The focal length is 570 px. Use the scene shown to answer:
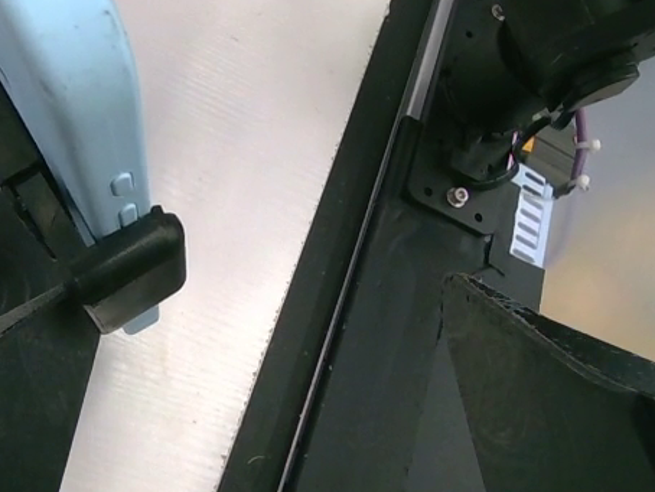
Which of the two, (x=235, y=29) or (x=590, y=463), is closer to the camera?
(x=590, y=463)

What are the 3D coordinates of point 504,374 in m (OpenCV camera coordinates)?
(0.034, 0.025, 0.114)

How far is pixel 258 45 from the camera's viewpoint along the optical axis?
36.2cm

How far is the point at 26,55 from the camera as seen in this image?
0.231 feet

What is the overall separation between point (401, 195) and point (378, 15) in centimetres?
14.1

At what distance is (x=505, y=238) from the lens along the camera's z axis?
0.397m

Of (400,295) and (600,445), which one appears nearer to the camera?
(600,445)

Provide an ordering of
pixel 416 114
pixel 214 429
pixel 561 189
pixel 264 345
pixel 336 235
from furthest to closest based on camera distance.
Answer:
pixel 561 189 > pixel 416 114 > pixel 336 235 > pixel 264 345 > pixel 214 429

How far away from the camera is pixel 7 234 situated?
265 mm

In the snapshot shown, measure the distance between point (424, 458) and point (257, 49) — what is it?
270 millimetres

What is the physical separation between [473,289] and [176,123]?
243 millimetres

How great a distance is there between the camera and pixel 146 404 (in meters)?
0.282

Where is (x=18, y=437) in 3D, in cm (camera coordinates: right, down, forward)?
(-5.7, 3.5, 10.0)

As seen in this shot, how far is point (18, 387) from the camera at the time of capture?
0.326 ft

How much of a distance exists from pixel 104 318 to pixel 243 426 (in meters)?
0.197

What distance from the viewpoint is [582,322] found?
1.353 feet

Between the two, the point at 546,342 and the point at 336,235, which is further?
the point at 336,235

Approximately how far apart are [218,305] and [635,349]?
30.6cm

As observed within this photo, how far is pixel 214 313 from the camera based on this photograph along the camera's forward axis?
30.8 cm

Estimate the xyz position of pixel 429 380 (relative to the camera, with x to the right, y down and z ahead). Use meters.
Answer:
(0.060, 0.080, 0.349)

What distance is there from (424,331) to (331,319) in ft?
0.200

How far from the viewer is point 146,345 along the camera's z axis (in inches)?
11.36

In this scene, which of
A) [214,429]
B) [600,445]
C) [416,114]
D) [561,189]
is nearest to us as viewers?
[600,445]
